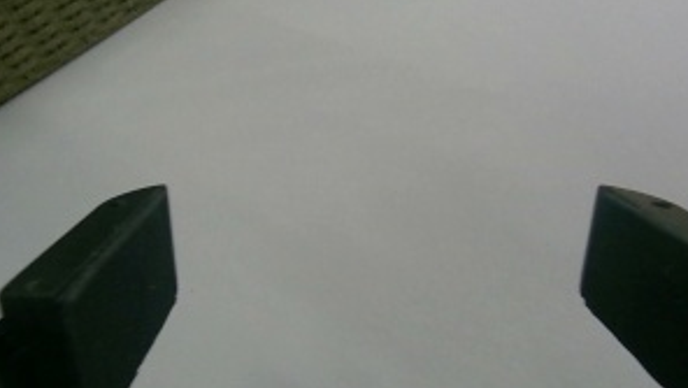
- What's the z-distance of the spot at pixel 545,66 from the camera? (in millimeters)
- 332 millimeters
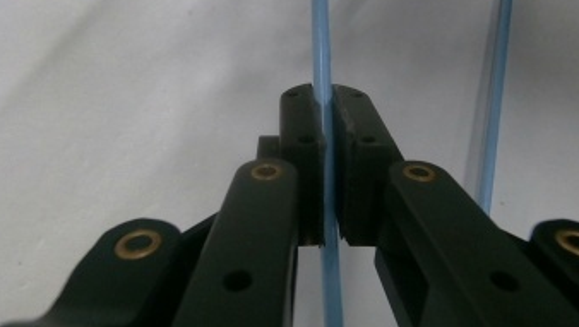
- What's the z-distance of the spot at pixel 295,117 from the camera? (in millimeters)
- 98 millimeters
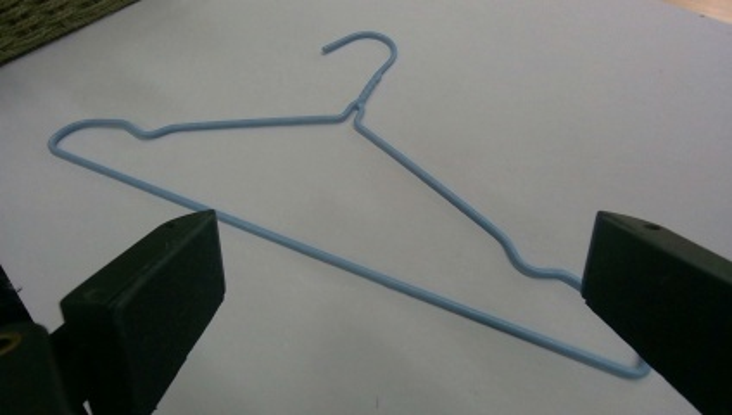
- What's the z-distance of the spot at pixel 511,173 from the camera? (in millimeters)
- 245 millimeters
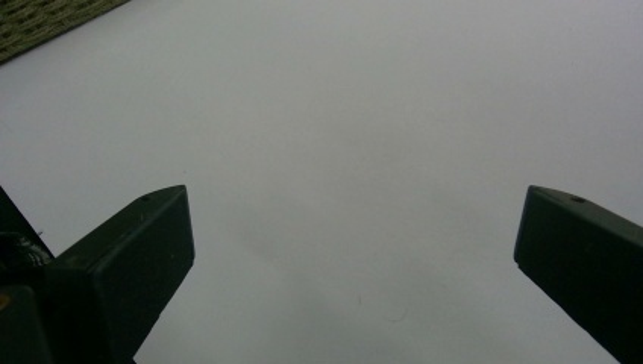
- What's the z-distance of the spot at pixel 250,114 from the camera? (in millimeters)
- 270 millimeters
